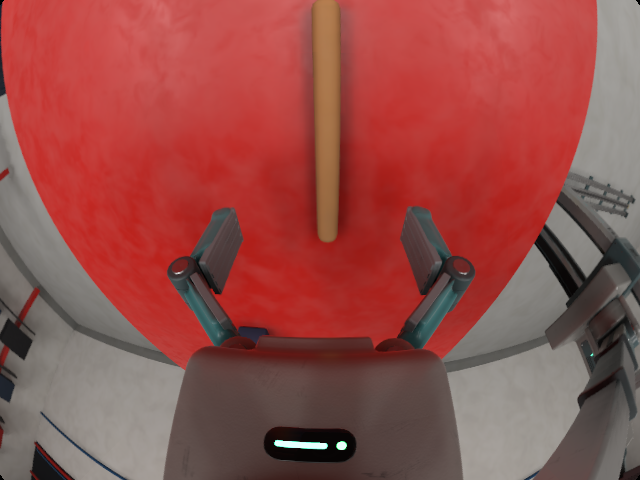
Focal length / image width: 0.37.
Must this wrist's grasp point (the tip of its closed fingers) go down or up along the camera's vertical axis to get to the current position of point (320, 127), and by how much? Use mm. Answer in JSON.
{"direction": "up", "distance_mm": 81}

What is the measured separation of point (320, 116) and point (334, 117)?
1.1cm

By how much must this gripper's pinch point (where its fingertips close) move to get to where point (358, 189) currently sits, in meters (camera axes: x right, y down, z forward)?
(0.039, -0.042, 0.104)

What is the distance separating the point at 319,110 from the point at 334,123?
0.016 meters

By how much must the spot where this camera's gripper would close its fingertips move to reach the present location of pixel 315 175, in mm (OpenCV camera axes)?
(-5, -54, 95)

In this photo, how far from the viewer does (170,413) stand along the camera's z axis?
234.8 centimetres

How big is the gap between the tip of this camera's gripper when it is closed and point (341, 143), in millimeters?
109

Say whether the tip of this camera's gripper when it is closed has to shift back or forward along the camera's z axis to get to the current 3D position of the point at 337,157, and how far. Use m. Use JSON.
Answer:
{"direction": "forward", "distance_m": 0.064}

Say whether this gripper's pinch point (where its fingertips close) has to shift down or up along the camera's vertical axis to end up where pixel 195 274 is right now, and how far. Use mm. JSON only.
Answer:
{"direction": "down", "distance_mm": 25}

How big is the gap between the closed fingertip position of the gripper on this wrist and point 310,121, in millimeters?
112

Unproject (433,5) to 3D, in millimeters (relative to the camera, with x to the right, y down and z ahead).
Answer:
(95, -197, 114)

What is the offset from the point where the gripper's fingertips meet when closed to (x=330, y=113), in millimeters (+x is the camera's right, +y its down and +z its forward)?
(8, -90, 35)

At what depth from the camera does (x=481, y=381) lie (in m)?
2.641

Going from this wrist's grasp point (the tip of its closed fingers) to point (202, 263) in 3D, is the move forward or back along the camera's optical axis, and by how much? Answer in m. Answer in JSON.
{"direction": "back", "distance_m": 0.039}

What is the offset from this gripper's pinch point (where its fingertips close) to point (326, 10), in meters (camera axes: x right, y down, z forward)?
(0.004, -0.154, -0.021)

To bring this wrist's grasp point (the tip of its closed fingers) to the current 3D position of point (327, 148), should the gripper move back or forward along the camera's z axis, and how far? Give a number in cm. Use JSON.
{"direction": "forward", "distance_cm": 5.5}

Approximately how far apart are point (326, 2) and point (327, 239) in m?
0.223

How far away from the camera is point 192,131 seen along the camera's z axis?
0.643 feet

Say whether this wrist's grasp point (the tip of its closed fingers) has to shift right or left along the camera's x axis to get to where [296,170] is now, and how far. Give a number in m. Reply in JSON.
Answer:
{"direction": "left", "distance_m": 0.024}

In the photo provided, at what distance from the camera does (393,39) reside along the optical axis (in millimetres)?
142
